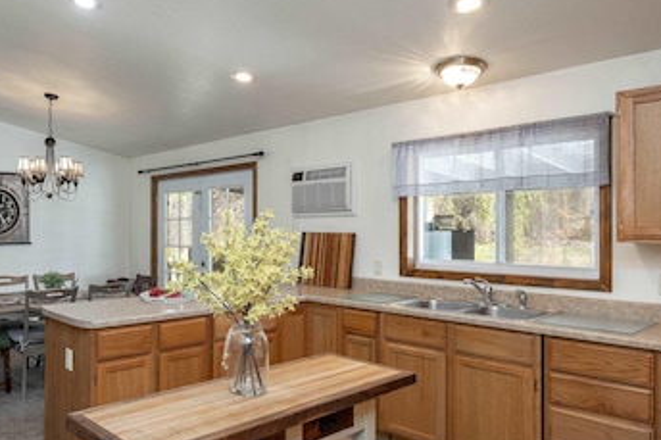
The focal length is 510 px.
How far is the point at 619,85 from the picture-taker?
3.21 metres

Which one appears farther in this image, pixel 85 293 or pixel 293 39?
pixel 85 293

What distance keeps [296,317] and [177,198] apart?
2913 millimetres

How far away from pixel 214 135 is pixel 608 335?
3853 mm

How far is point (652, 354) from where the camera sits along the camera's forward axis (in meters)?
2.63

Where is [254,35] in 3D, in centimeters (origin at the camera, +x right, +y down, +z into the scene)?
(-47, -108, 300)

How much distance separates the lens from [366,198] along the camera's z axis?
4.25 metres

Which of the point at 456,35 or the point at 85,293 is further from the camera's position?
the point at 85,293

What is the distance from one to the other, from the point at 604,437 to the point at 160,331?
89.2 inches

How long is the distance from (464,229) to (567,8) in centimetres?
162

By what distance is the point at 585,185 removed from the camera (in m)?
3.28

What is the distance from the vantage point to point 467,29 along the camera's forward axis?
9.28ft

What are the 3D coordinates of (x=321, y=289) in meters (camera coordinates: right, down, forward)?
(-0.11, 0.56, 4.22)

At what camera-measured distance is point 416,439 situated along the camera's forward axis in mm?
3283

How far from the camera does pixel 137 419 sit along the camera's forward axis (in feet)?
4.69

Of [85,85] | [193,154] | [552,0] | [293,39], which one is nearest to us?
[552,0]

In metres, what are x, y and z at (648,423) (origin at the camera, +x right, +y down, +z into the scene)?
(1.37, 0.91, 2.62)

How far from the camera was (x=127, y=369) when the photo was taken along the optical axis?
8.67ft

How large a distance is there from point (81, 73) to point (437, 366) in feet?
10.8

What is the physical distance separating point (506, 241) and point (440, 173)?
0.62 meters

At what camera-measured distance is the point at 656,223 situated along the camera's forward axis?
9.27ft

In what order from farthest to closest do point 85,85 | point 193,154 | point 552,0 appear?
point 193,154 → point 85,85 → point 552,0
